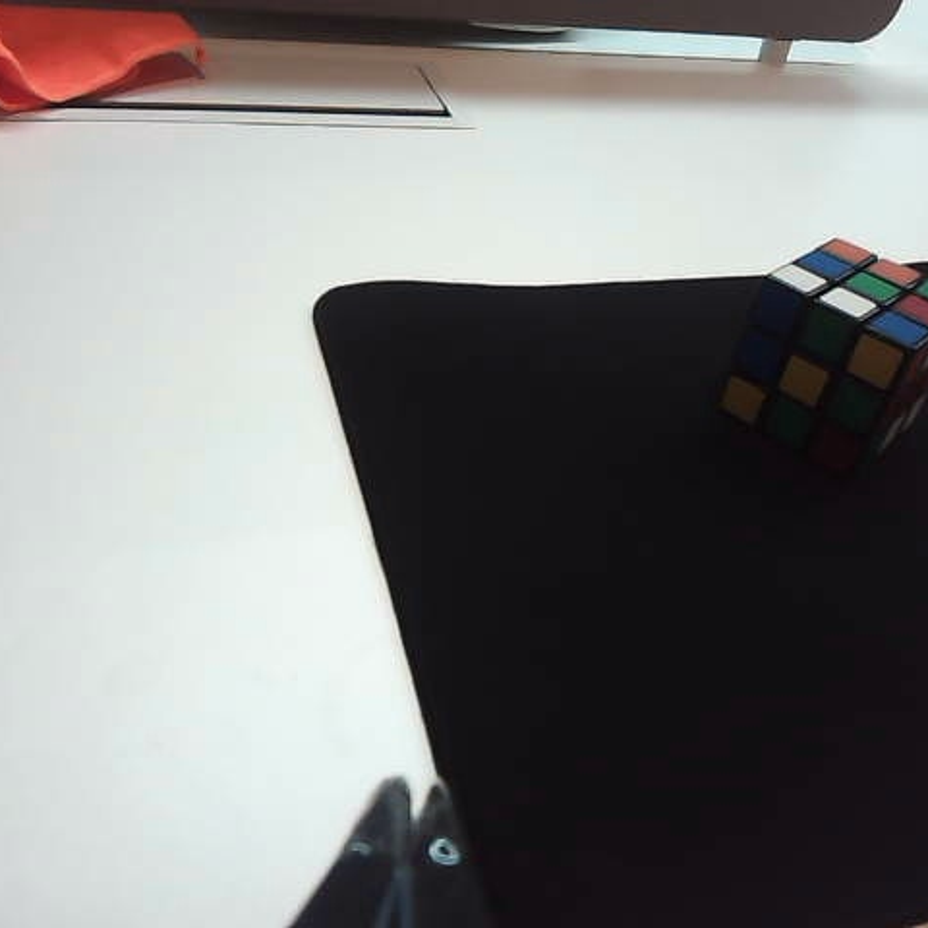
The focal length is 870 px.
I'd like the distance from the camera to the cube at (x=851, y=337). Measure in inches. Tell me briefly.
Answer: In this image, the depth of the cube at (x=851, y=337) is roughly 11.6 inches.
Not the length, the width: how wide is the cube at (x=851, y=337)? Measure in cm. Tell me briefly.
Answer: The cube at (x=851, y=337) measures 7.5 centimetres across.
